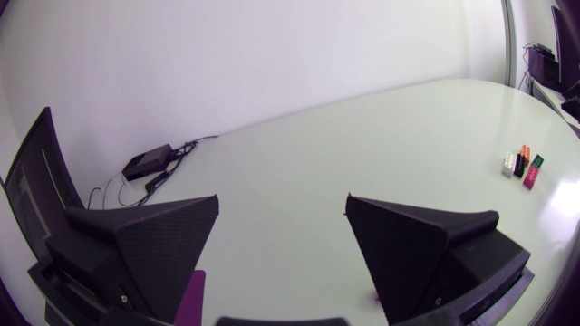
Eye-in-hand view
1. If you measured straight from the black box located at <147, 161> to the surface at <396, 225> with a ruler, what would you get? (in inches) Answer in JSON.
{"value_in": 32.5}
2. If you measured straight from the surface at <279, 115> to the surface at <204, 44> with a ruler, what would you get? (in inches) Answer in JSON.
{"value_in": 15.0}
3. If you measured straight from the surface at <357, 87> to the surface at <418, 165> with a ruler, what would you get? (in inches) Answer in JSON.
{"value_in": 17.6}
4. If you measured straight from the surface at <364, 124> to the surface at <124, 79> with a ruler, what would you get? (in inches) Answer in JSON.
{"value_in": 35.8}
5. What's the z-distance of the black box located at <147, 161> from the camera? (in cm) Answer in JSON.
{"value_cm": 67.3}
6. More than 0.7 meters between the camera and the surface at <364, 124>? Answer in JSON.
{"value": false}
